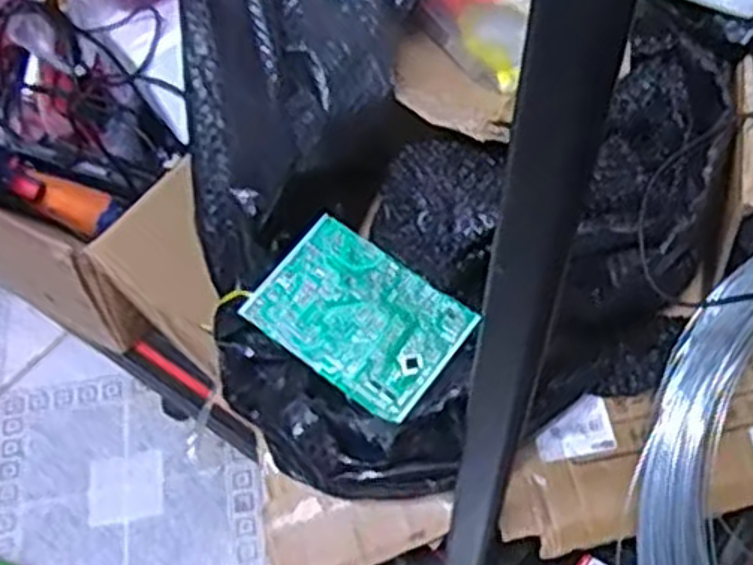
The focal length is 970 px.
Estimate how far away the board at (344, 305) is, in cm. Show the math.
Opposite edges: (283, 257), (438, 376)
Physical size: about 16.5 cm
Size in pixels = sqrt((438 - 283)^2 + (376 - 257)^2) = 195 px
Distance = focal length * physical size / size in pixels = 970 * 16.5 / 195 = 82.1 cm
